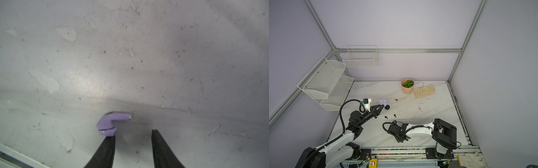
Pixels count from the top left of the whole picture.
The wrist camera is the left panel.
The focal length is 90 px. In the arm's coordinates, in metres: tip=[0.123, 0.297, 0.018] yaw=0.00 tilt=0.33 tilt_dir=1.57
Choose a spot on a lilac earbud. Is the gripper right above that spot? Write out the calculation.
Lilac earbud: pixel (108, 125)
Spot straight below the gripper: (131, 132)
Gap right in the picture ≈ -0.023 m
Gap up in the picture ≈ 0.011 m
Picture right, in the arm's axes = (cos(yaw), sin(yaw)) = (cos(0.00), sin(0.00)) = (1.000, 0.000)
Picture up, in the arm's axes = (-sin(yaw), cos(yaw)) = (0.000, 1.000)
Move = gap right · picture right + gap up · picture up = -0.023 · (1.000, 0.000) + 0.011 · (0.000, 1.000) = (-0.023, 0.011) m
Target = tip + move = (0.123, 0.297) + (-0.023, 0.011) = (0.100, 0.308) m
Distance to move = √((-0.023)² + 0.011²) = 0.025 m
Lined up (within 0.02 m)? 0.025 ≥ 0.02, so no
